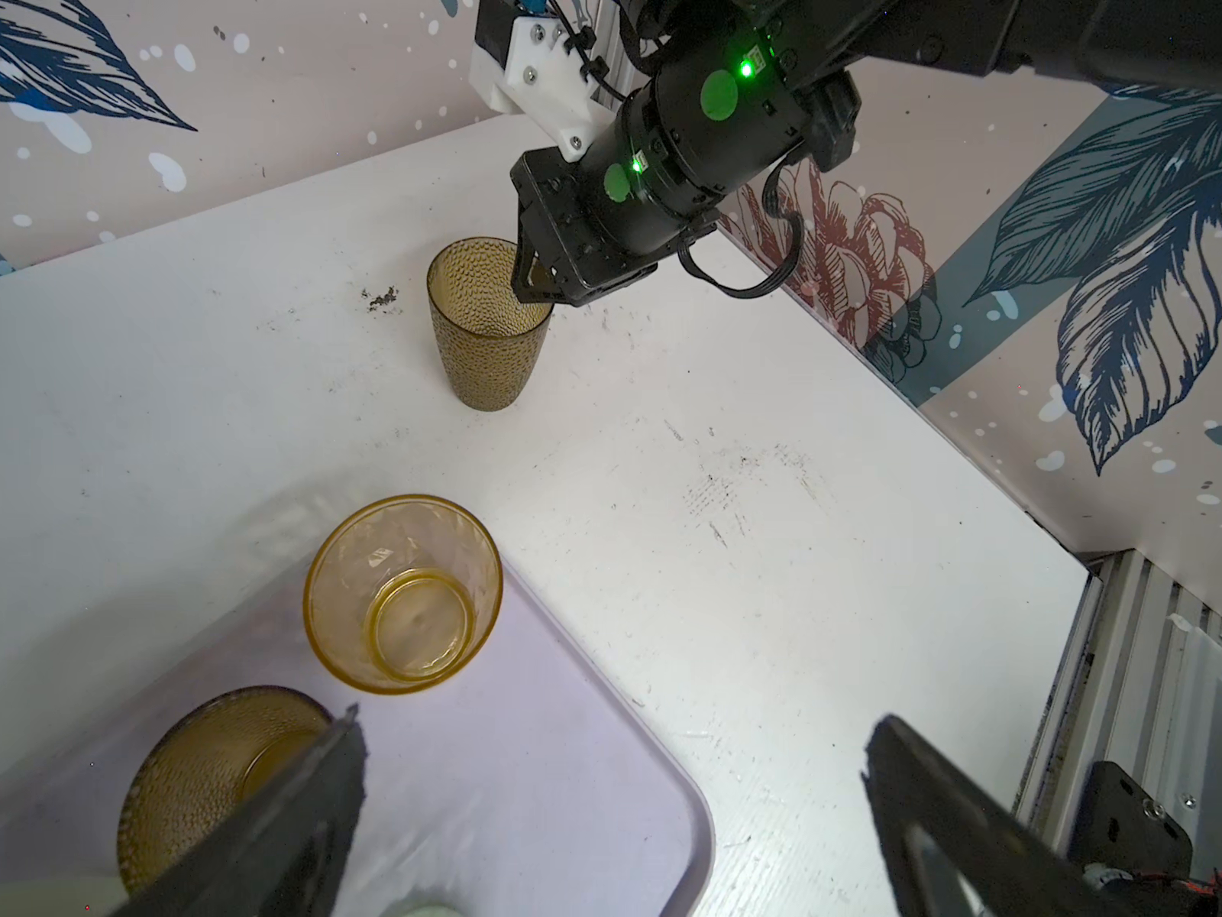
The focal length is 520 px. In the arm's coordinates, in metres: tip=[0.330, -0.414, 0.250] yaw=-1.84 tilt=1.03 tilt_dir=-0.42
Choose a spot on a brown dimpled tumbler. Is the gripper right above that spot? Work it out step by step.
Brown dimpled tumbler: pixel (477, 361)
Spot straight below the gripper: (508, 772)
Gap right in the picture ~ -0.045 m
Gap up in the picture ~ 0.205 m
Picture right, in the arm's axes = (cos(yaw), sin(yaw)) = (cos(-1.84), sin(-1.84)) = (-0.266, -0.964)
Picture up, in the arm's axes = (-sin(yaw), cos(yaw)) = (0.964, -0.266)
Move = gap right * picture right + gap up * picture up = -0.045 * (-0.266, -0.964) + 0.205 * (0.964, -0.266) = (0.210, -0.011) m
New position = tip + move = (0.330, -0.414) + (0.210, -0.011) = (0.540, -0.425) m
Length of the move = sqrt(0.210**2 + (-0.011)**2) = 0.210 m
Lined up (within 0.02 m)? 0.210 >= 0.02, so no
